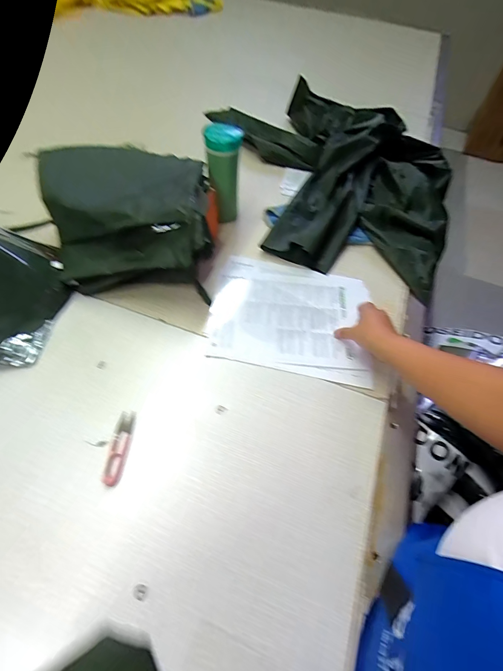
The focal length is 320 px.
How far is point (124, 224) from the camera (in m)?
0.554
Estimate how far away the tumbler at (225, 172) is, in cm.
69.0
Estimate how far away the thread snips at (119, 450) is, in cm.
46.4
